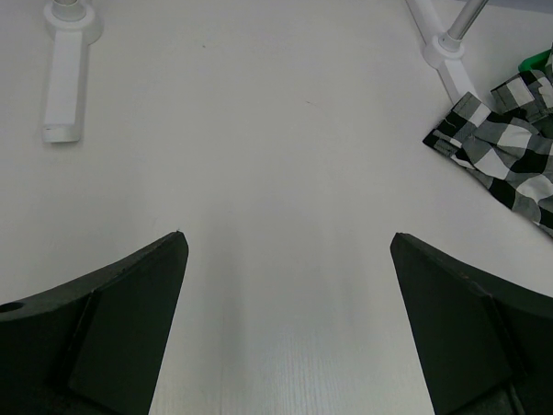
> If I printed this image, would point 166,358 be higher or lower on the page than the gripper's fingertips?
lower
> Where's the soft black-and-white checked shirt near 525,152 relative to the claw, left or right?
right
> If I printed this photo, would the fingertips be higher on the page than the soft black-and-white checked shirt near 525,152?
no
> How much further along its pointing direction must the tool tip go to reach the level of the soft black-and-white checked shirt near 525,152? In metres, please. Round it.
0.27 m
